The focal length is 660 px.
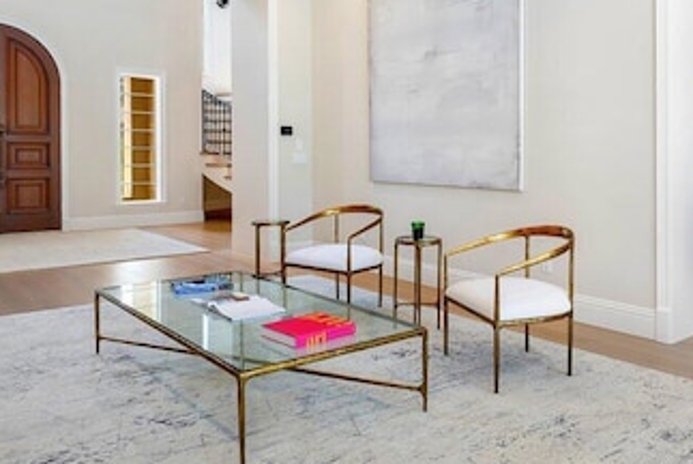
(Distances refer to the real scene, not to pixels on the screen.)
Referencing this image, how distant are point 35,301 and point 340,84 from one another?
3.18 meters

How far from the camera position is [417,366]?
3.45 meters

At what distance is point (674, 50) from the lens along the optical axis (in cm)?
359

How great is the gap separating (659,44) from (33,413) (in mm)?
3681

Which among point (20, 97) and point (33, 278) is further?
point (20, 97)

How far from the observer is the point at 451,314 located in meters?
4.41

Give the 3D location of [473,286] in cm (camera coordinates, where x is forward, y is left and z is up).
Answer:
(332, -65, -27)

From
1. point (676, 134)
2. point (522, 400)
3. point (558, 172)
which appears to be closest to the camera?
point (522, 400)

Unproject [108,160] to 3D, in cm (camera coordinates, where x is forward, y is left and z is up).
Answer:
(990, 342, 109)

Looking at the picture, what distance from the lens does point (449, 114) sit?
5.10 metres

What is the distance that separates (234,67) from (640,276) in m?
4.88

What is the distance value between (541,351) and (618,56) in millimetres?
1850

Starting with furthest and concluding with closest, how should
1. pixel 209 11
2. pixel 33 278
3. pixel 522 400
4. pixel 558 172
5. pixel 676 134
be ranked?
pixel 209 11, pixel 33 278, pixel 558 172, pixel 676 134, pixel 522 400

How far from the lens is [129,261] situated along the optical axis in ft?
22.9

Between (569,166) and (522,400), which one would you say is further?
(569,166)

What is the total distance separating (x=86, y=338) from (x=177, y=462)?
6.18 ft

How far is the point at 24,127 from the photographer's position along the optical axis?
924cm

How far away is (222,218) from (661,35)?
8.47 meters

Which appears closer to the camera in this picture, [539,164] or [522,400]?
[522,400]

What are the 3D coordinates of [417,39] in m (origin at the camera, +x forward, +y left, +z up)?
(5.31, -0.60, 1.60)

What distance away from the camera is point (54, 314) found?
474 cm

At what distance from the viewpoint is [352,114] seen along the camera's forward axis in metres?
6.22

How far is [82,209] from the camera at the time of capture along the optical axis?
32.0 ft
